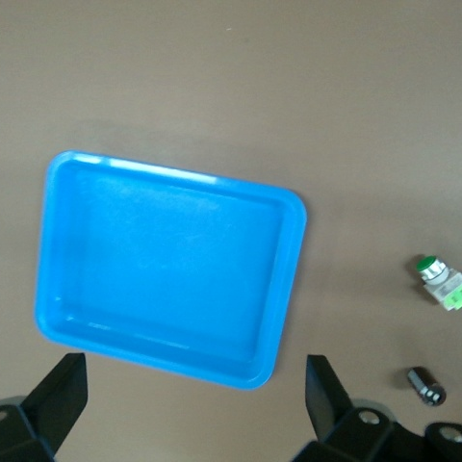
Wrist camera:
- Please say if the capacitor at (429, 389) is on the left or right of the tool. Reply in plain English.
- In the photo, the capacitor at (429, 389) is found to the right of the gripper.
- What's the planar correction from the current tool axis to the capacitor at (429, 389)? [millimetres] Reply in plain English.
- In the gripper's frame, pointing the fingers straight at the capacitor at (429, 389) calls for a shift of 257 mm right and 143 mm down.
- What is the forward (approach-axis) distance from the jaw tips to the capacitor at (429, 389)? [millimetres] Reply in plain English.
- The along-axis distance from the fingertips to the capacitor at (429, 389) works out to 260 mm.
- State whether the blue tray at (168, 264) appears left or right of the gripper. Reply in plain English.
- For alignment with the blue tray at (168, 264), the direction of travel is left.
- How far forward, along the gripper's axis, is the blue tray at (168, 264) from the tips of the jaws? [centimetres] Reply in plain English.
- In the pointing direction, the distance still to close between the jaws and the blue tray at (168, 264) is 33.9 cm.
